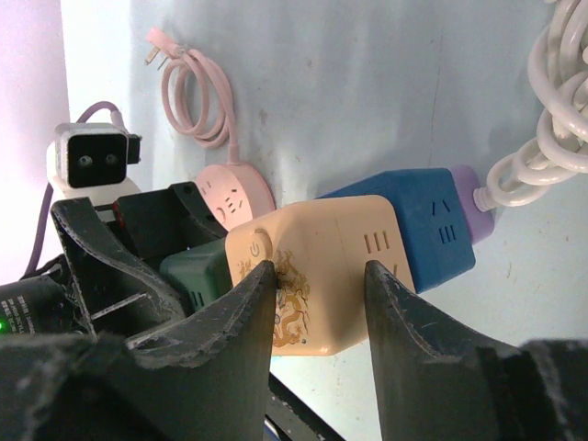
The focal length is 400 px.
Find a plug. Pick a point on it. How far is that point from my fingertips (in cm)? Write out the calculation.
Where the fingertips would meet: at (320, 268), depth ≈ 14.9 cm
Plug: at (320, 236), depth ≈ 14.2 cm
Forward = object depth - fingertip depth = 14.2 - 14.9 = -0.7 cm
Right of the fingertips ≈ 0.0 cm
Down from the fingertips ≈ -1.2 cm
Straight-line distance = sqrt(forward^2 + right^2 + down^2) = sqrt((-0.7)^2 + 0.0^2 + (-1.2)^2) = 1.4 cm
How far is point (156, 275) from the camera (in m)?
0.221
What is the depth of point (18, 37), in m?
0.643
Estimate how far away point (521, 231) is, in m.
0.233
